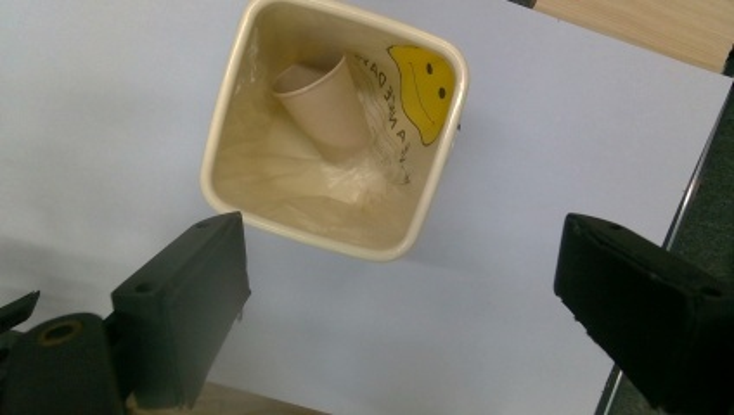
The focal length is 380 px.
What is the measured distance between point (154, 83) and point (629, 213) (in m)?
0.52

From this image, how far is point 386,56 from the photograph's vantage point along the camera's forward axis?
0.30 metres

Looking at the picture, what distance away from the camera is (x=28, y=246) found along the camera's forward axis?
40.4 centimetres

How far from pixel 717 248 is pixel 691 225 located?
0.362 ft

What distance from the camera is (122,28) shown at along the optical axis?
375mm

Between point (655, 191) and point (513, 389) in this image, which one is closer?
point (655, 191)

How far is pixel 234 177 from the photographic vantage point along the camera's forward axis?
0.29 meters

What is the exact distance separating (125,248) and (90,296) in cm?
7.0

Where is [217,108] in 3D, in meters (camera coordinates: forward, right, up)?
(0.248, -0.099, 0.066)

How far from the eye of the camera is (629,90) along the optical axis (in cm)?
39.1

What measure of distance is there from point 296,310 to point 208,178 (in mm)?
215

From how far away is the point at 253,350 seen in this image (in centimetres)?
42.6

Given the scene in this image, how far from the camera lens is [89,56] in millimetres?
378

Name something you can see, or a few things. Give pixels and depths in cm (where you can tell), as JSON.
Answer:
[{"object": "clear plastic liner", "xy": [364, 173]}, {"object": "tan paper cup", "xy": [324, 108], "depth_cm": 33.4}, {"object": "bin", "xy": [267, 172], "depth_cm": 37.1}]

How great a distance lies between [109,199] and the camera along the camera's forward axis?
1.309 ft

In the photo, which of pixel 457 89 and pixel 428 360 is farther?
pixel 428 360

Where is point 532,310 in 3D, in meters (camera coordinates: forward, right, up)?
(0.423, 0.187, -0.117)

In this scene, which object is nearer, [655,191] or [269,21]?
[269,21]
